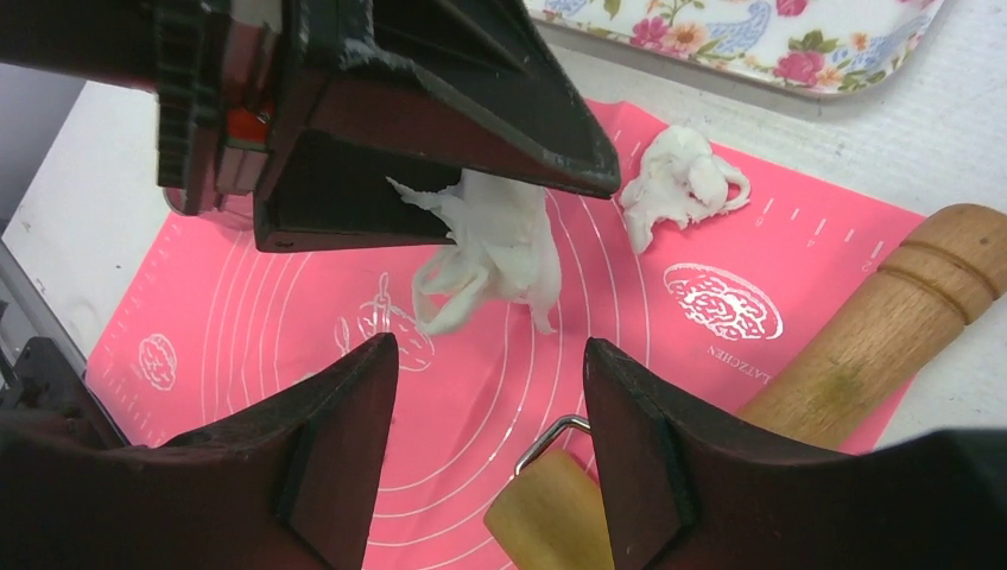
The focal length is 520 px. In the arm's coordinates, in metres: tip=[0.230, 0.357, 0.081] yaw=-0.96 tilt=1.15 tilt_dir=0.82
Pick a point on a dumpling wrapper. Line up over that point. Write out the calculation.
Dumpling wrapper: pixel (498, 264)
Where the gripper would land: (566, 365)
Gap right in the image ≈ 0.001 m
Gap up in the image ≈ 0.026 m
Image right, in the arm's axes = (cos(yaw), sin(yaw)) = (cos(-0.96), sin(-0.96)) = (0.574, -0.819)
Image up, in the arm's axes = (-sin(yaw), cos(yaw)) = (0.819, 0.574)
Move = gap right × image right + gap up × image up = 0.001 × (0.574, -0.819) + 0.026 × (0.819, 0.574) = (0.022, 0.014) m
New position = tip + move = (0.230, 0.357) + (0.022, 0.014) = (0.252, 0.371) m
Distance to move = √(0.022² + 0.014²) = 0.026 m
Lined up before the move (within 0.02 m)? 0.026 ≥ 0.02, so no
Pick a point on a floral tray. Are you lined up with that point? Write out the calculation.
Floral tray: pixel (812, 46)
Where the gripper would land: (566, 365)
Gap right in the image ≈ 0.105 m
Gap up in the image ≈ 0.119 m
Image right, in the arm's axes = (cos(yaw), sin(yaw)) = (cos(-0.96), sin(-0.96)) = (0.574, -0.819)
Image up, in the arm's axes = (-sin(yaw), cos(yaw)) = (0.819, 0.574)
Move = gap right × image right + gap up × image up = 0.105 × (0.574, -0.819) + 0.119 × (0.819, 0.574) = (0.158, -0.018) m
New position = tip + move = (0.230, 0.357) + (0.158, -0.018) = (0.388, 0.339) m
Distance to move = √(0.158² + (-0.018)²) = 0.159 m
Lined up (within 0.02 m)? 0.159 ≥ 0.02, so no
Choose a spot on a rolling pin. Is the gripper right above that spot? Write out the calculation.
Rolling pin: pixel (935, 285)
Where the gripper would land: (566, 365)
Gap right in the image ≈ 0.121 m
Gap up in the image ≈ 0.017 m
Image right, in the arm's axes = (cos(yaw), sin(yaw)) = (cos(-0.96), sin(-0.96)) = (0.574, -0.819)
Image up, in the arm's axes = (-sin(yaw), cos(yaw)) = (0.819, 0.574)
Move = gap right × image right + gap up × image up = 0.121 × (0.574, -0.819) + 0.017 × (0.819, 0.574) = (0.083, -0.089) m
New position = tip + move = (0.230, 0.357) + (0.083, -0.089) = (0.313, 0.268) m
Distance to move = √(0.083² + (-0.089)²) = 0.122 m
Lined up (within 0.02 m)? 0.122 ≥ 0.02, so no
